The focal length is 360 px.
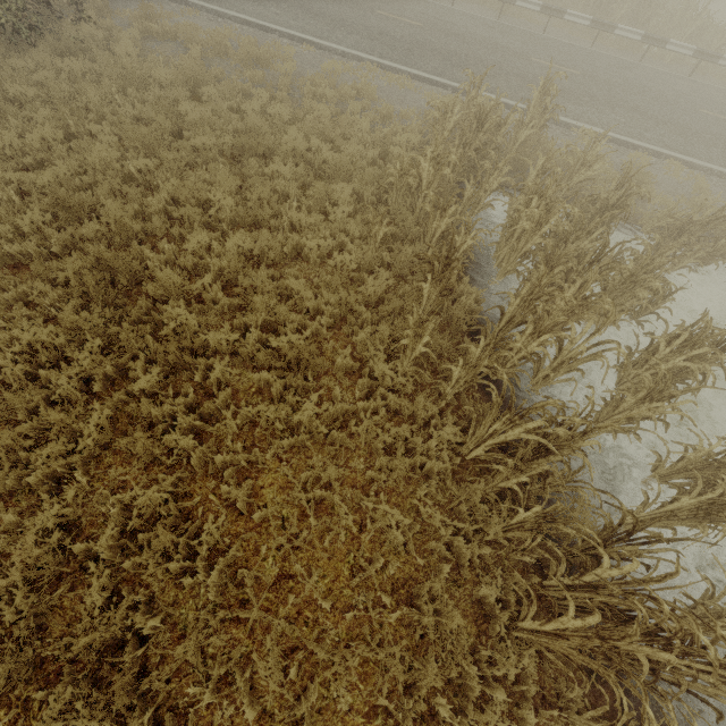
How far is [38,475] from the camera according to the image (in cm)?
421

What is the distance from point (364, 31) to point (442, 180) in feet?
28.0

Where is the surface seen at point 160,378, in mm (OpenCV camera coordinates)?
(-2955, 223, 5297)

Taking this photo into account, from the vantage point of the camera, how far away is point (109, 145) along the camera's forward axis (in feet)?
25.3

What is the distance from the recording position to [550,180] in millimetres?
5977

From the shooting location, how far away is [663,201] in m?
9.26

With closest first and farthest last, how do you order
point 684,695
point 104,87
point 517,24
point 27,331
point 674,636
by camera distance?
point 674,636, point 684,695, point 27,331, point 104,87, point 517,24

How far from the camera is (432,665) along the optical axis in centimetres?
363

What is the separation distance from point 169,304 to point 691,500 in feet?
24.0

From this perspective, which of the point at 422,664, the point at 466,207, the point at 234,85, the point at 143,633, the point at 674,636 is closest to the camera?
the point at 674,636

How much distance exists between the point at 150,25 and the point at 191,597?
47.9 ft

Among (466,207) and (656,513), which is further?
(466,207)

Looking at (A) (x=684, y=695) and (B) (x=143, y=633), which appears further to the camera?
(A) (x=684, y=695)

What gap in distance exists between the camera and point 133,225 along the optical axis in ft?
20.4

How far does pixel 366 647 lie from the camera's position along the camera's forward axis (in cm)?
385

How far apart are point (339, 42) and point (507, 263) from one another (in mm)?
10232

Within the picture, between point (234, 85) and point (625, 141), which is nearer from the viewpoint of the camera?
point (234, 85)

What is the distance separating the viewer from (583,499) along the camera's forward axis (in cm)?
430

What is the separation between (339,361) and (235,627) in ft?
11.3

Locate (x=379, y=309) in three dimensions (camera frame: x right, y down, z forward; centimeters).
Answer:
(27, -90, 604)

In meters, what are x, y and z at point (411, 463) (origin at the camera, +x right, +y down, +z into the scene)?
(0.65, 1.35, 4.89)

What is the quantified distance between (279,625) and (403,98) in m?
12.6

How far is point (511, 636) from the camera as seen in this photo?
12.1 ft
